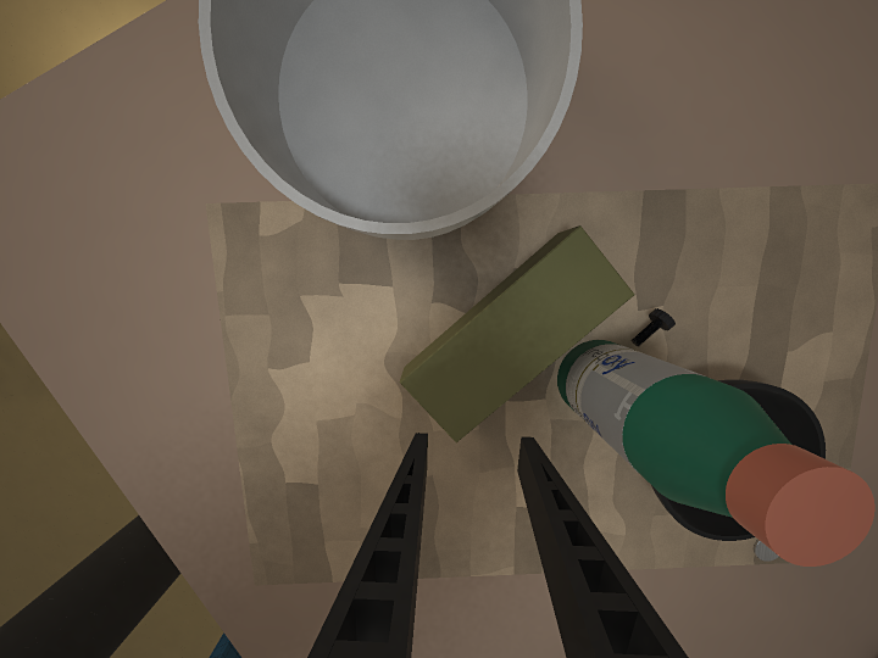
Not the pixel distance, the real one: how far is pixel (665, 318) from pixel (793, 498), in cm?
12.9
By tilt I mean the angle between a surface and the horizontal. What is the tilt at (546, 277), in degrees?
0
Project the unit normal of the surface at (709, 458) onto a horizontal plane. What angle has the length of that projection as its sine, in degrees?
65
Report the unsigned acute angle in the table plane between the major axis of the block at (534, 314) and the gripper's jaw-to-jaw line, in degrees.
43
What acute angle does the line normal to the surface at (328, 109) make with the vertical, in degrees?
0
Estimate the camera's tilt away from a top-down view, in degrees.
9
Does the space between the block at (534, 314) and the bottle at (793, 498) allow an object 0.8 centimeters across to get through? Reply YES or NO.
YES.
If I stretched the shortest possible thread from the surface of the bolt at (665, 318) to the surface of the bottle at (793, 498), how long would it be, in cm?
0.5
